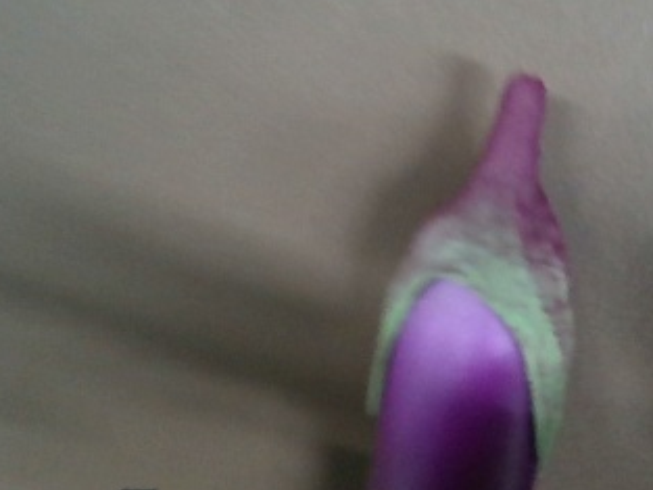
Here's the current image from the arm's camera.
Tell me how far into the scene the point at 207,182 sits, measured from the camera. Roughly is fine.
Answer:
approximately 18 cm
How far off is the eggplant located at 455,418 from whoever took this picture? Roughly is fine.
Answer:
approximately 15 cm
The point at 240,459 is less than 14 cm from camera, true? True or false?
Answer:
false
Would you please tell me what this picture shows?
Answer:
The picture shows the stem end of a purple eggplant with a greenish cap, lying on a plain greyish-brown surface with soft shadows.
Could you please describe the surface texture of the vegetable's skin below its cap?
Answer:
The skin looks smooth and glossy, with a bright sheen.
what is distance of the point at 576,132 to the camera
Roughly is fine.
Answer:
approximately 16 cm
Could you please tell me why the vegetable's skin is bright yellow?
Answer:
It isn't yellow; the skin is purple.
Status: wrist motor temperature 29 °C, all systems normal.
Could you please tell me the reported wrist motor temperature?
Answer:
29 °C
